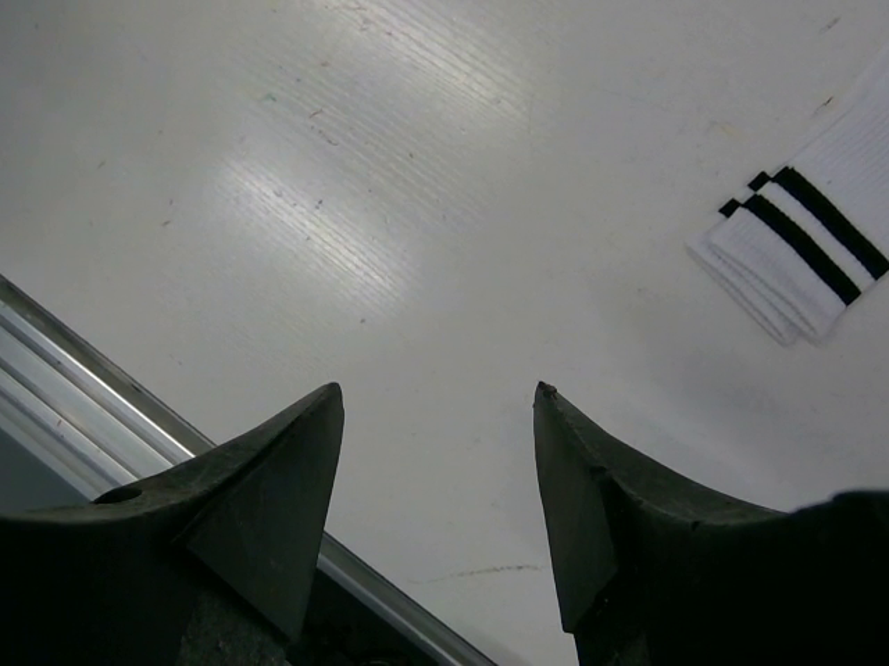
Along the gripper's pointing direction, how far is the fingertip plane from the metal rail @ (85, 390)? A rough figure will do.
0.13 meters forward.
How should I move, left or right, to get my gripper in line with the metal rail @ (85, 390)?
Left.
